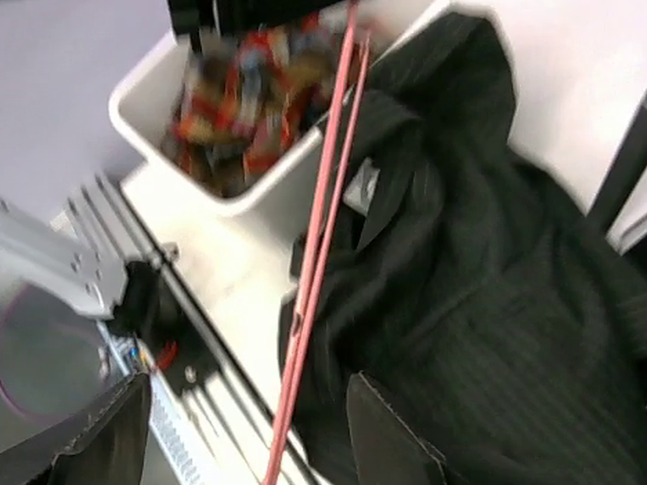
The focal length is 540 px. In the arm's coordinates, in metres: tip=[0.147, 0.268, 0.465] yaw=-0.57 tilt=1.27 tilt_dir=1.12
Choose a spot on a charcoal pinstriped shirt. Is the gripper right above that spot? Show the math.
Charcoal pinstriped shirt: at (497, 318)
Going straight down, the gripper lands at: (423, 484)
Gap right in the image ≈ 0.091 m
Gap up in the image ≈ 0.141 m
Image right, in the arm's axes = (cos(yaw), sin(yaw)) = (cos(-0.57), sin(-0.57)) = (0.842, -0.540)
Image up, in the arm's axes = (-sin(yaw), cos(yaw)) = (0.540, 0.842)
Move = gap right * image right + gap up * image up = 0.091 * (0.842, -0.540) + 0.141 * (0.540, 0.842) = (0.153, 0.070) m
Target = tip + move = (0.147, 0.268) + (0.153, 0.070) = (0.300, 0.338) m
Length of the move = sqrt(0.153^2 + 0.070^2) = 0.168 m
Lined up (within 0.02 m)? 0.168 >= 0.02, so no
